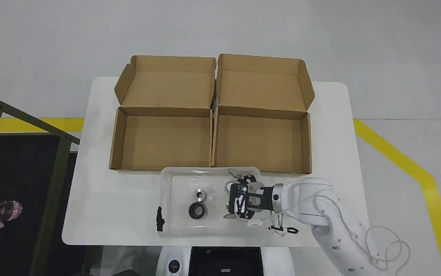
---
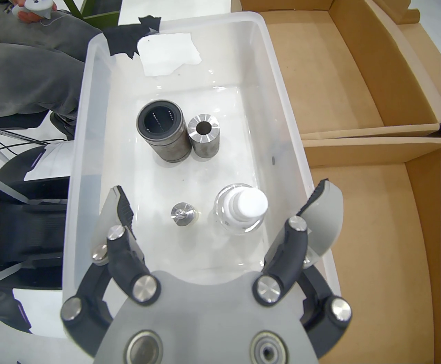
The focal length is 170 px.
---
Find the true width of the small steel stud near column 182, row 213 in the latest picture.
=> It's about 2.5 cm across.
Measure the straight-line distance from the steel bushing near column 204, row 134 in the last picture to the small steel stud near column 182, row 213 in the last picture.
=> Around 10.0 cm.
